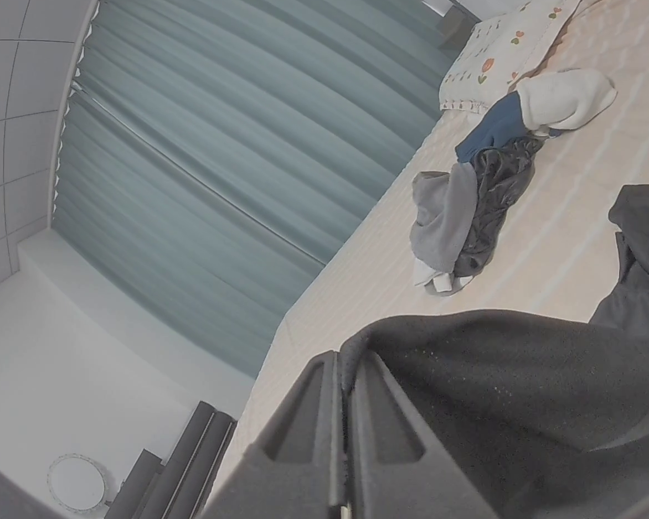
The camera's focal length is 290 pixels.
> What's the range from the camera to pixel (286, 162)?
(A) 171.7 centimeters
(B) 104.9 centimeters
A
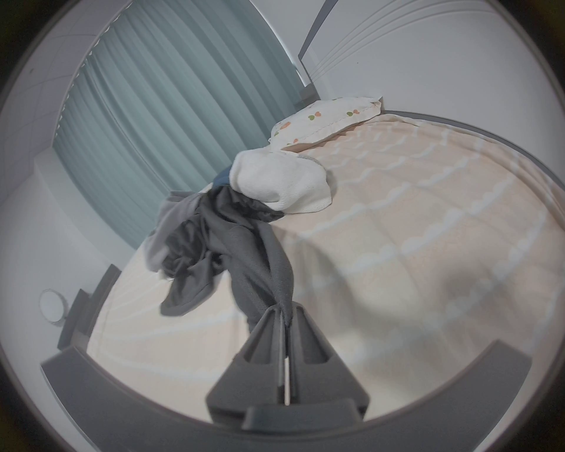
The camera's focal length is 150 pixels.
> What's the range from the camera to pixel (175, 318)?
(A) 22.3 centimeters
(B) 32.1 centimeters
A
